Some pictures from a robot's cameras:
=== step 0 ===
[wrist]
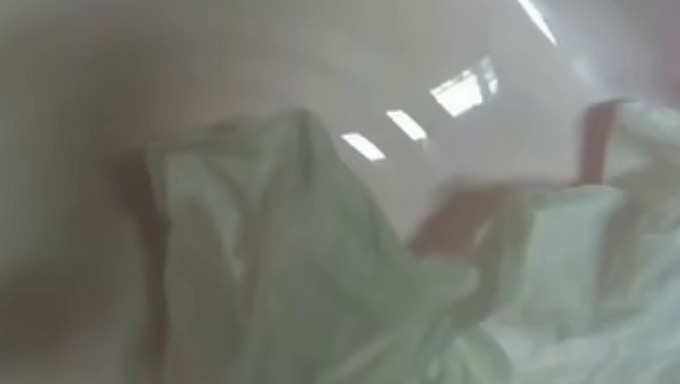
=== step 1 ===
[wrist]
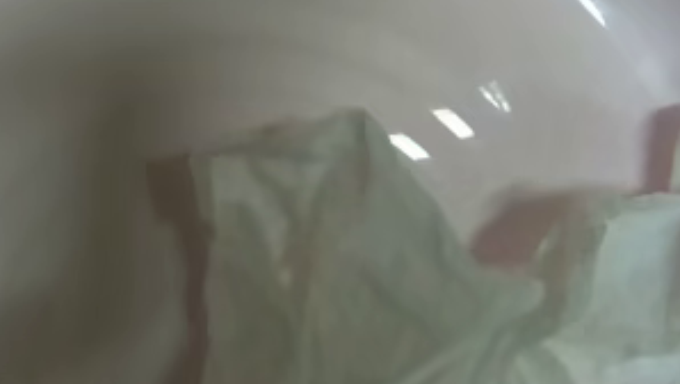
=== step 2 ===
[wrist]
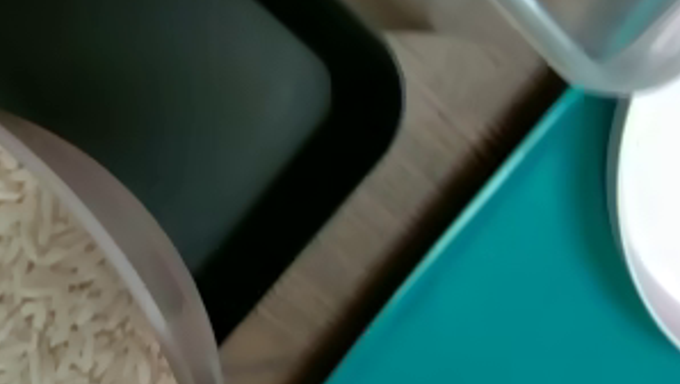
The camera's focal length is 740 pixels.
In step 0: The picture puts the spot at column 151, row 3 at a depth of 11.1 cm.
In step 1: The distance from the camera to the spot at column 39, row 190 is 10.6 cm.
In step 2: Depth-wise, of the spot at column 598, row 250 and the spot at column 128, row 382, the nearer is the spot at column 128, row 382.
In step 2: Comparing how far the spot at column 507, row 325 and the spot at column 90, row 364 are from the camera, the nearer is the spot at column 90, row 364.
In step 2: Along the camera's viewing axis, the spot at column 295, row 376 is 27.6 cm out.
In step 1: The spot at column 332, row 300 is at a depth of 10.2 cm.
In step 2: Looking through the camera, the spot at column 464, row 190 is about 27.7 cm away.
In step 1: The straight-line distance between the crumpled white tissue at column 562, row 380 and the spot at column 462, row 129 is 3.8 cm.
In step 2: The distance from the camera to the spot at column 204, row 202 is 24.9 cm.
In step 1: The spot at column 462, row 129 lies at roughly 11.0 cm from the camera.
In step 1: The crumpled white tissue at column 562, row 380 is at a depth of 10.9 cm.
